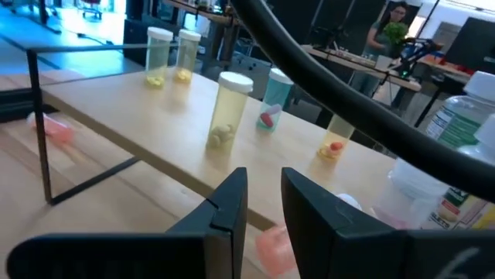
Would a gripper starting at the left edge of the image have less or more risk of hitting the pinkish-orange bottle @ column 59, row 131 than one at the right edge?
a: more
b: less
a: more
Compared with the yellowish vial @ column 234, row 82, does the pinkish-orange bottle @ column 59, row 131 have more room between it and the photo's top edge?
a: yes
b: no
a: yes
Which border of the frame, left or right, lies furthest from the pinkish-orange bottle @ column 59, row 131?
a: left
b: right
b: right
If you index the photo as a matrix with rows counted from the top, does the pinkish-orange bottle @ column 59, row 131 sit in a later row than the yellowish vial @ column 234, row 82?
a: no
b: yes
b: yes
